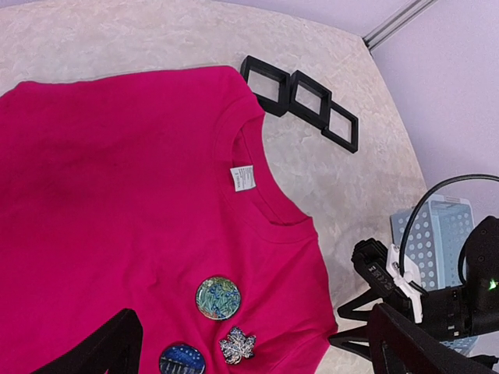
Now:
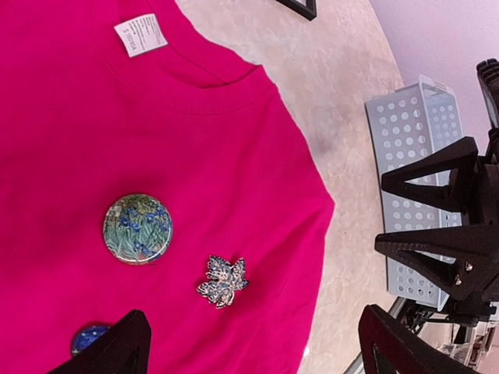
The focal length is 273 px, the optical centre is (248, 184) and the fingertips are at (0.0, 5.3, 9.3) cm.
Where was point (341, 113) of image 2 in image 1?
[369, 224]
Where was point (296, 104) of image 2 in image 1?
[336, 218]
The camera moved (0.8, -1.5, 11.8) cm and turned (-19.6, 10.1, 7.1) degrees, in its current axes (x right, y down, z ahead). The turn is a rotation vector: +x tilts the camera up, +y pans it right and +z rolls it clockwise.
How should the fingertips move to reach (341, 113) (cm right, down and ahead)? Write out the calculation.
Match in image 1: (369, 224)
Lens distortion: too large to triangulate
Estimated depth ≈ 28.5 cm
Right of the camera ≈ 10.4 cm
Down from the camera ≈ -8.0 cm
Offset = (right, down, depth) − fingertips = (10.4, -8.0, 28.5) − (0.0, 5.3, 9.3) = (10.4, -13.3, 19.2) cm
Would closing now pinch that exact spot? no
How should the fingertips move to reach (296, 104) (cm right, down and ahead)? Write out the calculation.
Match in image 1: (336, 218)
Lens distortion: too large to triangulate
Estimated depth ≈ 24.5 cm
Right of the camera ≈ 4.5 cm
Down from the camera ≈ -7.5 cm
Offset = (right, down, depth) − fingertips = (4.5, -7.5, 24.5) − (0.0, 5.3, 9.3) = (4.5, -12.8, 15.2) cm
Would closing now pinch that exact spot? no
